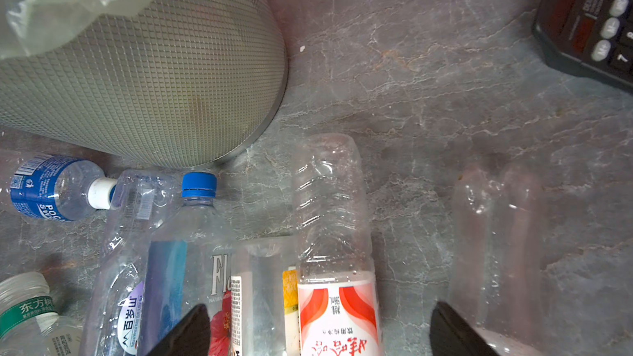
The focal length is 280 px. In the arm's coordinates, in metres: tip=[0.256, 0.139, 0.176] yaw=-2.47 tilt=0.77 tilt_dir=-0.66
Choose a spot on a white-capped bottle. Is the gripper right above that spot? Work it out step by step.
White-capped bottle: at (41, 185)
Going straight down, the gripper lands at: (351, 285)
Gap right in the picture ≈ -0.298 m
Gap up in the picture ≈ 0.073 m
Picture right, in the arm's axes = (cos(yaw), sin(yaw)) = (cos(-2.47), sin(-2.47)) = (-0.783, -0.622)
Picture up, in the arm's axes = (-sin(yaw), cos(yaw)) = (0.622, -0.783)
Move = gap right × picture right + gap up × picture up = -0.298 × (-0.783, -0.622) + 0.073 × (0.622, -0.783) = (0.279, 0.128) m
Target = tip + move = (0.256, 0.139) + (0.279, 0.128) = (0.535, 0.267) m
Length of the move = √(0.279² + 0.128²) = 0.307 m
Lined up (within 0.02 m)? 0.307 ≥ 0.02, so no
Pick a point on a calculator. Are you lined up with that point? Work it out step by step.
Calculator: at (622, 28)
Going straight down, the gripper lands at: (351, 285)
Gap right in the picture ≈ 0.229 m
Gap up in the picture ≈ 0.193 m
Picture right, in the arm's axes = (cos(yaw), sin(yaw)) = (cos(-2.47), sin(-2.47)) = (-0.783, -0.622)
Picture up, in the arm's axes = (-sin(yaw), cos(yaw)) = (0.622, -0.783)
Move = gap right × picture right + gap up × picture up = 0.229 × (-0.783, -0.622) + 0.193 × (0.622, -0.783) = (-0.059, -0.294) m
Target = tip + move = (0.256, 0.139) + (-0.059, -0.294) = (0.197, -0.155) m
Length of the move = √((-0.059)² + (-0.294)²) = 0.300 m
Lined up (within 0.02 m)? 0.300 ≥ 0.02, so no
